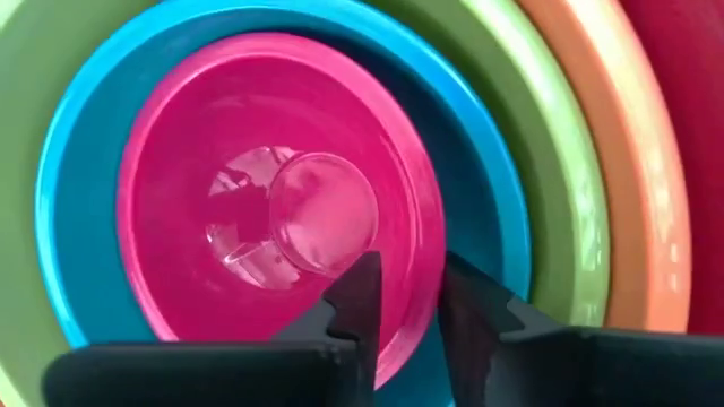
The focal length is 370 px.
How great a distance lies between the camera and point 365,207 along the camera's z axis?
14.0 cm

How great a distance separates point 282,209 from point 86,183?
0.07m

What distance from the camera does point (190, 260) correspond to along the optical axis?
0.14 m

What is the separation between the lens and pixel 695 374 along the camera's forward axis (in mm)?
35

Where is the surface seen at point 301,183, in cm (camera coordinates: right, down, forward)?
(-2.4, -0.8, 14.4)

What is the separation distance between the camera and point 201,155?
13.8 cm

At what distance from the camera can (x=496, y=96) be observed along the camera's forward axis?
3.69 inches

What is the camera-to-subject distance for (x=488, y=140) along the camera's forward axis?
92mm

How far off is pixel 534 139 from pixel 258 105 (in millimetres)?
90

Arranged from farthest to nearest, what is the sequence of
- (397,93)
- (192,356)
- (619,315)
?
(397,93) > (619,315) > (192,356)

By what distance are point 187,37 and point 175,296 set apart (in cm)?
9.1

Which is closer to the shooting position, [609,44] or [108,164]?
[609,44]

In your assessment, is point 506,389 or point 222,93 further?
point 222,93

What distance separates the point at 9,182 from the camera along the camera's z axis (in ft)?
0.42

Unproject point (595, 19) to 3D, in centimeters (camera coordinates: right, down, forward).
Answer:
(5.2, -4.2, 8.1)

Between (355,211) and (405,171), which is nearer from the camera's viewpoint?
(405,171)

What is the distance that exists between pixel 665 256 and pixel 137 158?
6.19 inches

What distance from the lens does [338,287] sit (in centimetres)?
7.8

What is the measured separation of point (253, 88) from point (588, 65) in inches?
3.83

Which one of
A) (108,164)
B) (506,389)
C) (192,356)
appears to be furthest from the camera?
(108,164)

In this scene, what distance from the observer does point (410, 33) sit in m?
0.10

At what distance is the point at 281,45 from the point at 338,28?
0.060 ft

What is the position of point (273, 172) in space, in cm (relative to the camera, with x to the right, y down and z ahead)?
(-3.5, -1.3, 14.5)
